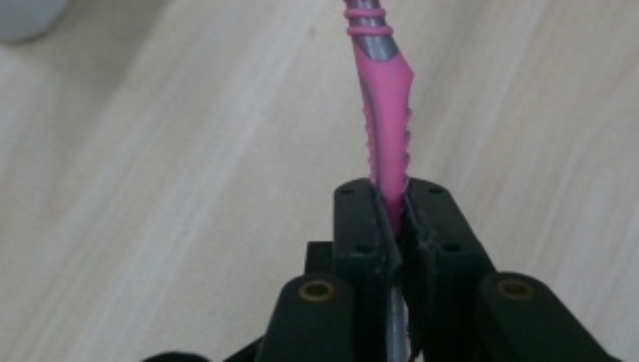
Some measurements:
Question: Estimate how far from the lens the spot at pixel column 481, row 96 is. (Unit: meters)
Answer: Approx. 0.174 m

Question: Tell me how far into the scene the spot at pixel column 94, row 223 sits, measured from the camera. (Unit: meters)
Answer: Approx. 0.176 m

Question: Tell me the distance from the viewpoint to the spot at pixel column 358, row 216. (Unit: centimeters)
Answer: Approx. 9.0 cm

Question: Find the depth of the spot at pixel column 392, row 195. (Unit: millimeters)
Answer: Approx. 102 mm

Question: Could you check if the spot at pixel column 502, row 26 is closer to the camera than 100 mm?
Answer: No

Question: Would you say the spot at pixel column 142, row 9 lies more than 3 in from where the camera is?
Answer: Yes

